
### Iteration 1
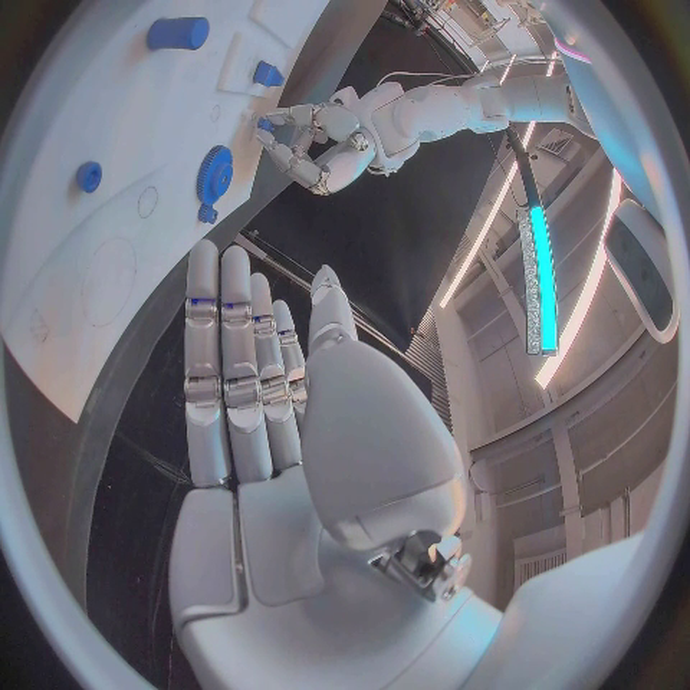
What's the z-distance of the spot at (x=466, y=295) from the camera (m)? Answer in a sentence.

It's about 2.851 m away.


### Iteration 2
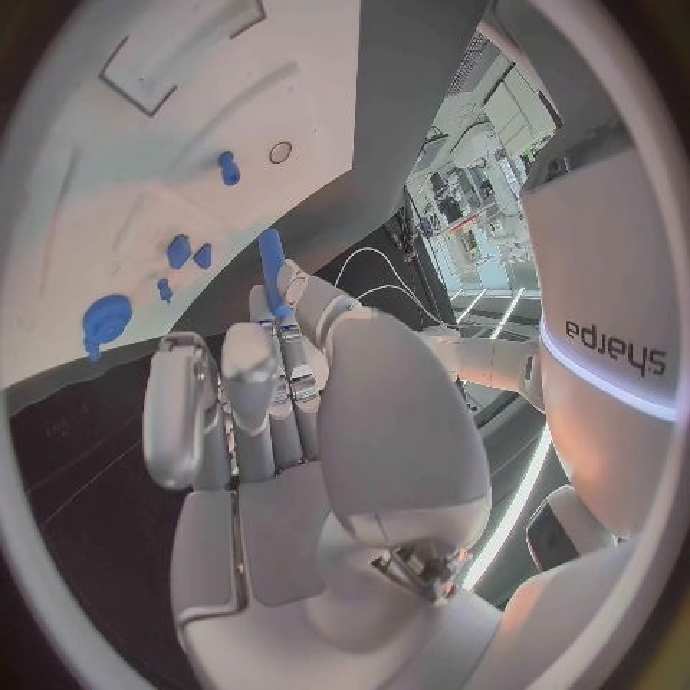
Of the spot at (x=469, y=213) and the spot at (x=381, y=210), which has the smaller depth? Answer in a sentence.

The nearer one is the spot at (x=381, y=210).

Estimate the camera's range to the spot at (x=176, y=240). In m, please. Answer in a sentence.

The spot at (x=176, y=240) sits about 0.135 m away.

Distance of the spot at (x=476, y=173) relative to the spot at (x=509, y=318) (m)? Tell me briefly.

roughly 2.269 m


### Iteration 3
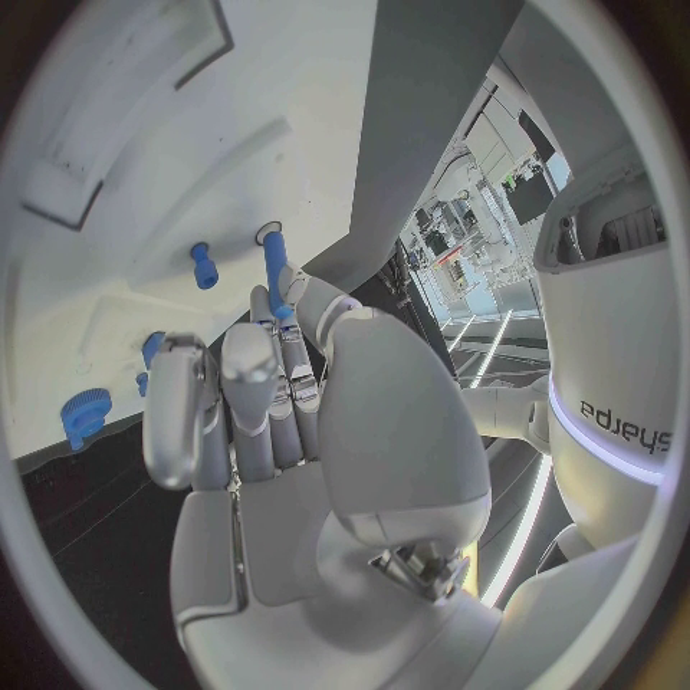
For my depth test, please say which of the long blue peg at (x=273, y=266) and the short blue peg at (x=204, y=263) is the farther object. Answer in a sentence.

The long blue peg is the more distant one.

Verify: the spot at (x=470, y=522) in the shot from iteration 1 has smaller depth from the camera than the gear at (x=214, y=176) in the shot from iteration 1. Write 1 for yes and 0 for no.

0

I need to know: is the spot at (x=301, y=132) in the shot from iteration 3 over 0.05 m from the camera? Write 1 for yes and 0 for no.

1

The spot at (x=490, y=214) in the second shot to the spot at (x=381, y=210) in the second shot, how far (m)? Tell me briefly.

Just about 3.035 m.

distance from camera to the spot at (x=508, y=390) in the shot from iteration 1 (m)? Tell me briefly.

About 1.892 m from the camera.

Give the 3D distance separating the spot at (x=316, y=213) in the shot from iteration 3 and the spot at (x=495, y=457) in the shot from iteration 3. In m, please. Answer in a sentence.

It's about 3.623 m.

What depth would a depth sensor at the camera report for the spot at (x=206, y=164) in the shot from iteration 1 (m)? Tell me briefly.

0.149 m.

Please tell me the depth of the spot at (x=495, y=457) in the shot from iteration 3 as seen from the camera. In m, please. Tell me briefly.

Close to 2.270 m.

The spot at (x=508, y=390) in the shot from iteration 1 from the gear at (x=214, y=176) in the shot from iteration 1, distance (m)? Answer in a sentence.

The distance is about 2.965 m.

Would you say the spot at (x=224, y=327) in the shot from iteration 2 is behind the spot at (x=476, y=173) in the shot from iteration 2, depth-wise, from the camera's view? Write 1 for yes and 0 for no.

0

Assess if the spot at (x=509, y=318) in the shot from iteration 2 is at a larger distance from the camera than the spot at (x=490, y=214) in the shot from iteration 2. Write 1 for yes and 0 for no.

1

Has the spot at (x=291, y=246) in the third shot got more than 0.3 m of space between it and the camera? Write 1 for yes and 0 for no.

0

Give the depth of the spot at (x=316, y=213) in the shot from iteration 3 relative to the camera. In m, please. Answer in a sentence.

It's 0.155 m away.

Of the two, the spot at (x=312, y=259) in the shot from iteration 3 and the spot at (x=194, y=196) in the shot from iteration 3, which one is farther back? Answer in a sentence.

The spot at (x=312, y=259) in the shot from iteration 3 is farther.

